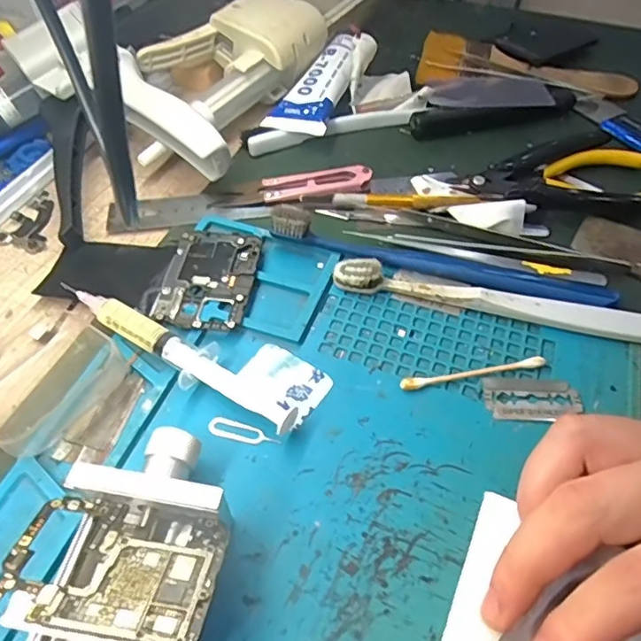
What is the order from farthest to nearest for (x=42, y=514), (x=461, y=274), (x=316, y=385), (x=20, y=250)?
(x=20, y=250) > (x=461, y=274) > (x=316, y=385) > (x=42, y=514)

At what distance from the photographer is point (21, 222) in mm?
337

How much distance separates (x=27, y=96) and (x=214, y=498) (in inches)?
11.48

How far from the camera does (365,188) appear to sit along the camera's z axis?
34.8cm

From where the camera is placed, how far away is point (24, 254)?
1.053 feet

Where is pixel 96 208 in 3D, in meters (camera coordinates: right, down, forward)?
(-0.141, -0.071, 0.346)

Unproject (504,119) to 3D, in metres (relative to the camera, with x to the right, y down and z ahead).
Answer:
(0.127, -0.139, 0.381)

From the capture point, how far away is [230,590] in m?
0.205

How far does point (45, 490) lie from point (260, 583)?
0.317 ft

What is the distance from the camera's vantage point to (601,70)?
42.2 centimetres

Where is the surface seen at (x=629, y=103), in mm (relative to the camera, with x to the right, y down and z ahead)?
(228, -161, 406)

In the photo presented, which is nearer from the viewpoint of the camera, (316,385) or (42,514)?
(42,514)

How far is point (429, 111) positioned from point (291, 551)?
0.295 metres

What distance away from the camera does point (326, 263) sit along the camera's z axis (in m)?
0.306

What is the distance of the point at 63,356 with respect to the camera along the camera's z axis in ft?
0.897

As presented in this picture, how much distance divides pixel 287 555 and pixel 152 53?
1.096ft

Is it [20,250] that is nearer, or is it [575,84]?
[20,250]

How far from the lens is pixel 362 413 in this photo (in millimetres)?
249

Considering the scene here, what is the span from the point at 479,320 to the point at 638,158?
0.177 meters

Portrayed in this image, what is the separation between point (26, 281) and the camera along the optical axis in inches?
12.14

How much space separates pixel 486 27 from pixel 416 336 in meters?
0.358

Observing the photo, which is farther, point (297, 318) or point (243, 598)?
point (297, 318)

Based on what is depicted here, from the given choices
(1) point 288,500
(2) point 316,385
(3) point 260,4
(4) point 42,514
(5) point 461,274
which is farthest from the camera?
(3) point 260,4
